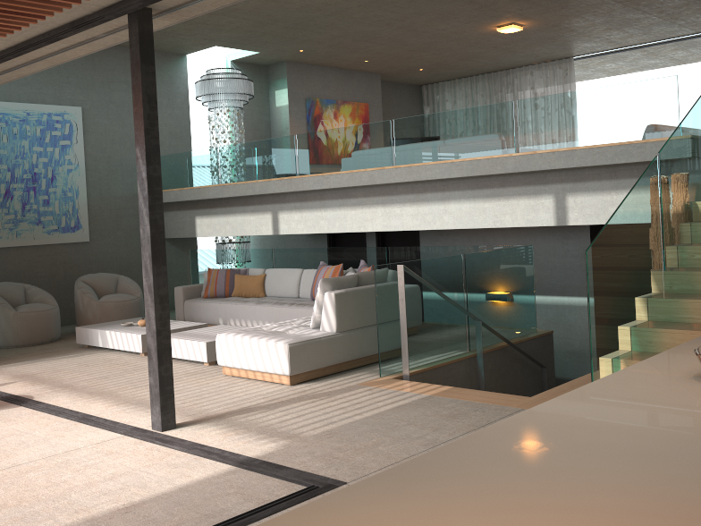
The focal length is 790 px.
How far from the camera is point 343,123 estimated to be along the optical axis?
15435 mm

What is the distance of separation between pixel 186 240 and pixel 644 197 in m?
8.96

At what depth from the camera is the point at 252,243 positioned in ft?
46.0

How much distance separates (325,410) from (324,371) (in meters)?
1.18

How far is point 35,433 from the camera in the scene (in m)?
5.76

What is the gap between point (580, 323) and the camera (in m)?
9.89

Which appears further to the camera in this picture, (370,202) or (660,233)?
(370,202)

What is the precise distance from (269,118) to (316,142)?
4722 millimetres

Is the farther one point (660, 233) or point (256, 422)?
point (660, 233)

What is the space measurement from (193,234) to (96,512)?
28.0ft

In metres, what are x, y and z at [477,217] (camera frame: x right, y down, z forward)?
(1.42, -0.51, 8.80)

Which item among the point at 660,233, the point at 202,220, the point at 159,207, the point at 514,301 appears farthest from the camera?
the point at 202,220

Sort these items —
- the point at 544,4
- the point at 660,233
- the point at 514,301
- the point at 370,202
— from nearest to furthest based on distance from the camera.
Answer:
1. the point at 660,233
2. the point at 514,301
3. the point at 370,202
4. the point at 544,4

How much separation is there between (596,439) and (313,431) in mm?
3684

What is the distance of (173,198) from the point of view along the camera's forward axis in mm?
12187

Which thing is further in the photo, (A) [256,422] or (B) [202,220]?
(B) [202,220]

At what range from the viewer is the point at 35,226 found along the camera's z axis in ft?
37.4

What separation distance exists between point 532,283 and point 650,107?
94.8 inches

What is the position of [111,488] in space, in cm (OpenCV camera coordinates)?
(-134, 126, 447)

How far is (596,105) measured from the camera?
7658 millimetres

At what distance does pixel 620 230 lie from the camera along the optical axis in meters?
5.61

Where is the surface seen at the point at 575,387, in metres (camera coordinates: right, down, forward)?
(1.74, 0.96, 6.20)

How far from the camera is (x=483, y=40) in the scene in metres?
13.5
